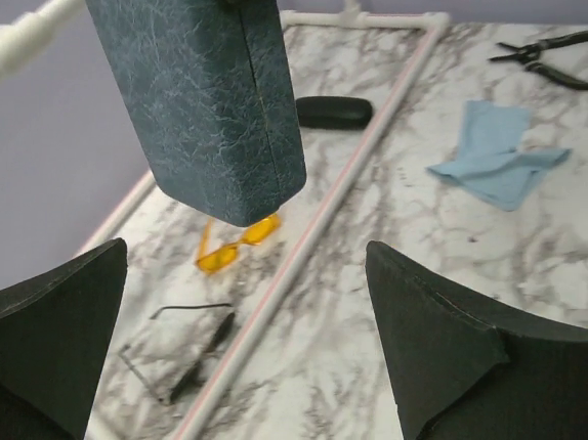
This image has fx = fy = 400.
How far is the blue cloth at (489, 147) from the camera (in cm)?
55.7
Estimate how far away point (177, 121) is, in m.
0.137
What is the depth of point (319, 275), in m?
0.561
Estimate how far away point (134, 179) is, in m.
0.801
